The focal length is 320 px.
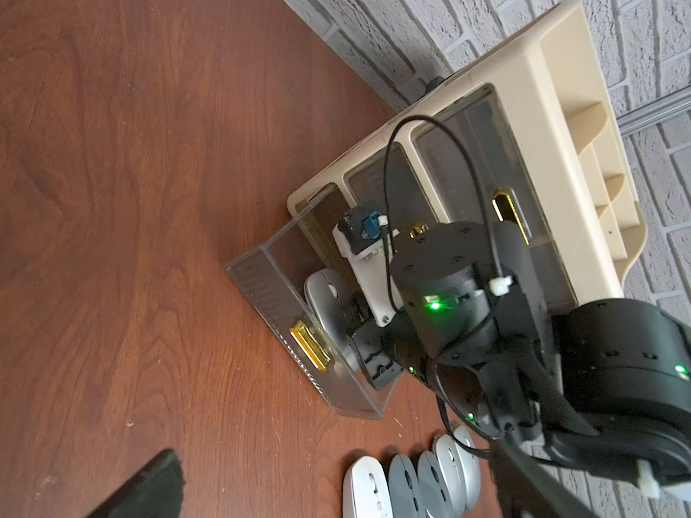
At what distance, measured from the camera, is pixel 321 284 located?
30.3cm

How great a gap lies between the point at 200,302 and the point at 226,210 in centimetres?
8.7

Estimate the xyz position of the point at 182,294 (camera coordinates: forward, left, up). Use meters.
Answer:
(0.257, 0.131, -0.027)

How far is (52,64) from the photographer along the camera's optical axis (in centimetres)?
23.4

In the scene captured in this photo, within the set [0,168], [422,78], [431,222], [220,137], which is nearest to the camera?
[0,168]

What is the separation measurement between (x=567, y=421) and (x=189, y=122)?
356 mm

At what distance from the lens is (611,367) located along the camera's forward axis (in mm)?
174

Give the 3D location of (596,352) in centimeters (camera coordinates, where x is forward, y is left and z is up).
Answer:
(18.4, -14.2, -5.0)

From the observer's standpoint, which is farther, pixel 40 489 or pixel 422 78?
pixel 422 78

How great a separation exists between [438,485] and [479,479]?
0.505ft

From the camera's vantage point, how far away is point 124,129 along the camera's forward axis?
0.258 meters

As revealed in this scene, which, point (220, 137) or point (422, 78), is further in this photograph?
point (422, 78)

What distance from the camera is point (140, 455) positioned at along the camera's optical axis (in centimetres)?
21.0

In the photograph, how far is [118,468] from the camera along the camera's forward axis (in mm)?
200

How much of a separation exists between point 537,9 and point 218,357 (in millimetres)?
653

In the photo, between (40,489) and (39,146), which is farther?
(39,146)

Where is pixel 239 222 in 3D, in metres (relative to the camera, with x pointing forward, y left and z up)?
(0.313, 0.103, 0.033)

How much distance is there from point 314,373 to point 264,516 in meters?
0.113

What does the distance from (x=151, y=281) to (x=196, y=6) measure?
279mm

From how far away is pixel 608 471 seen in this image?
0.565 feet

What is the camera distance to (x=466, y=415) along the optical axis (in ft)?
0.711

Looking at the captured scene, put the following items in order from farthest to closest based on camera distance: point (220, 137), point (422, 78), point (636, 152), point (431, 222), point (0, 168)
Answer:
point (636, 152)
point (422, 78)
point (220, 137)
point (431, 222)
point (0, 168)

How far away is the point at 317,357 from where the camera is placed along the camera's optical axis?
0.289m
